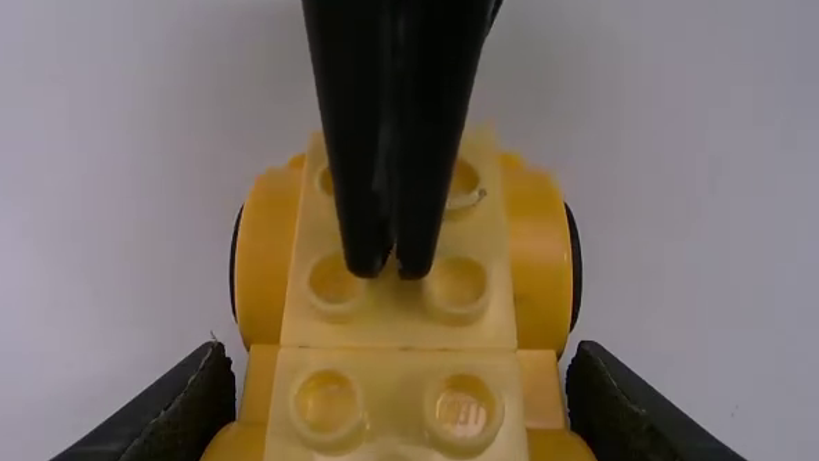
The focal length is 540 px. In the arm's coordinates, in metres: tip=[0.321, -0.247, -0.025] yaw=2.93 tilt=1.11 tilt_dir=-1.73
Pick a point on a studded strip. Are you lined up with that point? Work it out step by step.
Studded strip: pixel (397, 327)
Going straight down, the gripper lands at: (390, 375)
Error right in the picture ~ 0.004 m
Error up in the picture ~ -0.004 m
Picture right, in the arm's axes = (cos(yaw), sin(yaw)) = (cos(2.93), sin(2.93)) = (-0.978, 0.210)
Picture up, in the arm's axes = (-sin(yaw), cos(yaw)) = (-0.210, -0.978)
Move = error right * picture right + error up * picture up = 0.004 * (-0.978, 0.210) + (-0.004) * (-0.210, -0.978) = (-0.003, 0.005) m
New position = tip + move = (0.321, -0.247) + (-0.003, 0.005) = (0.318, -0.242) m
Length of the move = sqrt((-0.003)**2 + 0.005**2) = 0.006 m
Lined up (within 0.02 m)? 0.006 < 0.02, so yes
